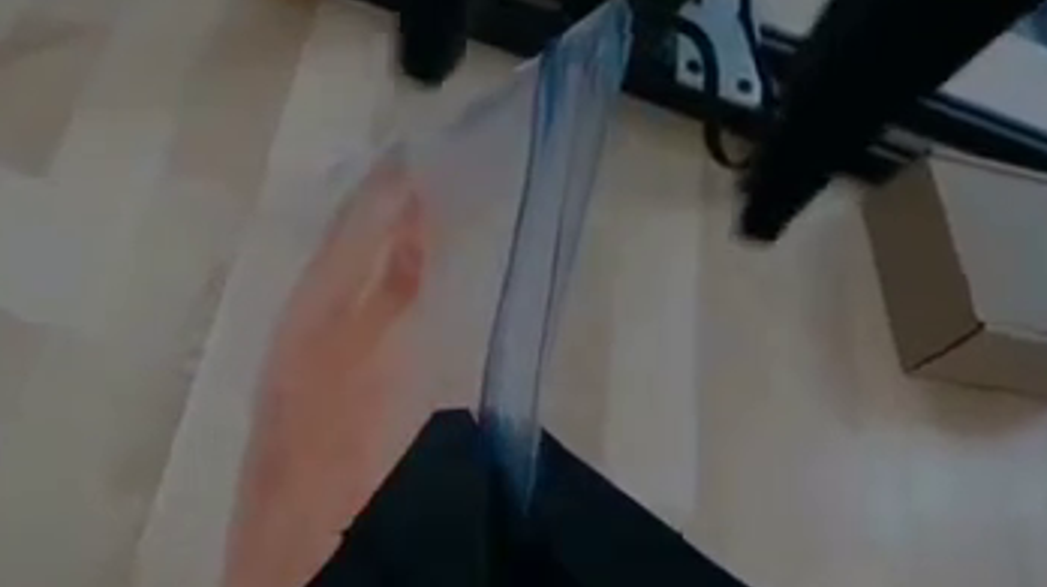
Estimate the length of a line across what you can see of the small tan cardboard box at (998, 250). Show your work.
Actual size ≈ 12.3 cm
Opposite edges: (973, 160), (1040, 394)
Size in pixels = √((1040 - 973)² + (394 - 160)²) = 243 px
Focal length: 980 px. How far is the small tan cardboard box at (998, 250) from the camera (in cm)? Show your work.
Depth = focal length · actual size / size in pixels = 980 · 12.3 / 243 = 49.6 cm
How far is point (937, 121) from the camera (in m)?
0.566
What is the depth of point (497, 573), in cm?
8.4
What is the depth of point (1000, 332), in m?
0.448
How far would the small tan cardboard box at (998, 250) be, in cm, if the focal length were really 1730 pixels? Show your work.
Depth = focal length · actual size / size in pixels = 1730 · 12.3 / 243 = 87.6 cm
